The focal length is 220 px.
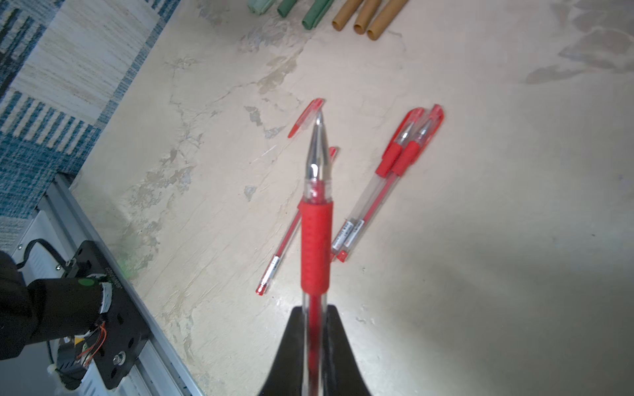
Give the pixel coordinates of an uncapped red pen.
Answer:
(316, 240)

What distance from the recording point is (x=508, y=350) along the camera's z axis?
5.66 inches

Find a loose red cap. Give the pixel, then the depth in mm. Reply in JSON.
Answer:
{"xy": [307, 113], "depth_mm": 246}

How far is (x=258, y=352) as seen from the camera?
0.668 ft

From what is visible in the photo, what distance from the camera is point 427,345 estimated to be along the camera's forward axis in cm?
16.0

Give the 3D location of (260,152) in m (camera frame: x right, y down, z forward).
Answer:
(-0.062, -0.047, 0.261)

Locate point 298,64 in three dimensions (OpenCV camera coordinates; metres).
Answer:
(-0.019, -0.150, 0.273)

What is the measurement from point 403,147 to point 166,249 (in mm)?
294

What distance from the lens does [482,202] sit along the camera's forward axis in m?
0.169

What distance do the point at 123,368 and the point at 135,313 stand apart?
50mm

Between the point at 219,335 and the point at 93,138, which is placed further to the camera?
the point at 93,138

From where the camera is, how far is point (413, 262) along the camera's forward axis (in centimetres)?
17.6

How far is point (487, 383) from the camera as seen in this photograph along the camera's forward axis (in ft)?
0.471

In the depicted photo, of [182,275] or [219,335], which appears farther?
[182,275]

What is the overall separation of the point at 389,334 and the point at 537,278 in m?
0.104

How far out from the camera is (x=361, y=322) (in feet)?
0.588

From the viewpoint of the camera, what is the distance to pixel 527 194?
0.159m

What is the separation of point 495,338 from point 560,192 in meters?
0.103
